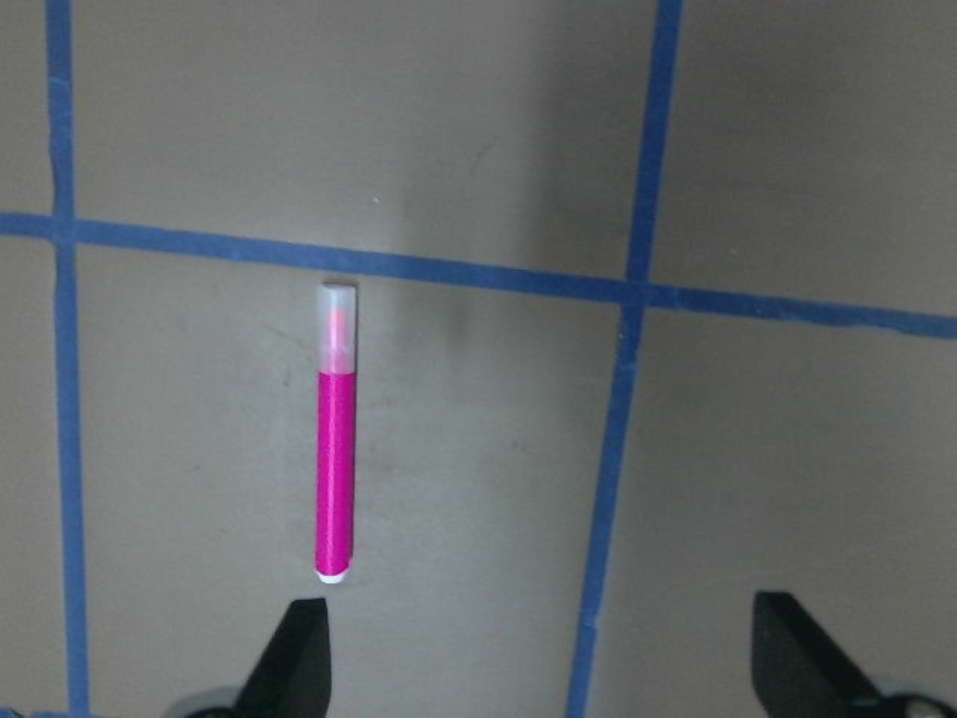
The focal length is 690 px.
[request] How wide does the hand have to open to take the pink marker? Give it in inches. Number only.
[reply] 0.6
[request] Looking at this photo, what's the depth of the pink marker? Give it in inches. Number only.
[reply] 11.3
